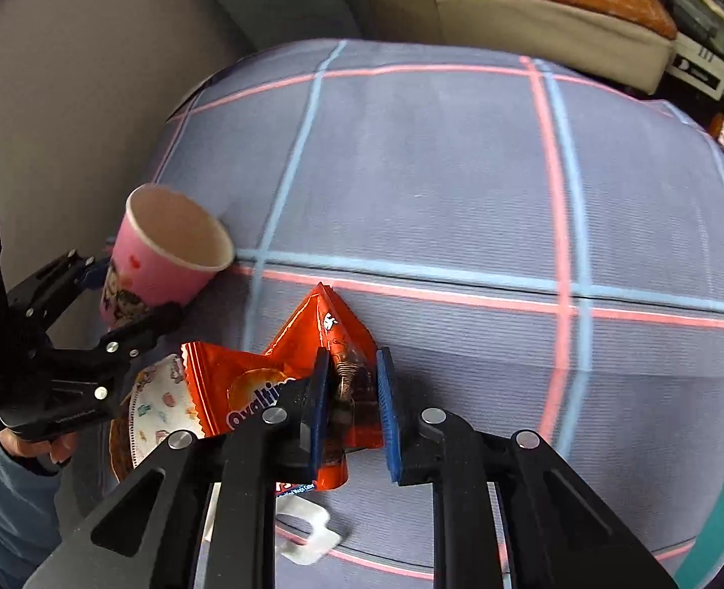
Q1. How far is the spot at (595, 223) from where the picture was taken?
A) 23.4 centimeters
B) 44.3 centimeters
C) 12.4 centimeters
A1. C)

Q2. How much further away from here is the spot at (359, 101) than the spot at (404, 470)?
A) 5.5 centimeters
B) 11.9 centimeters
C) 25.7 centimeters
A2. B)

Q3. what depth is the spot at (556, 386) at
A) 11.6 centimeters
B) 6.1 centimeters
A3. A)

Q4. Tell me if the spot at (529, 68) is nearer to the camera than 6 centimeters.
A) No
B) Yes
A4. A)

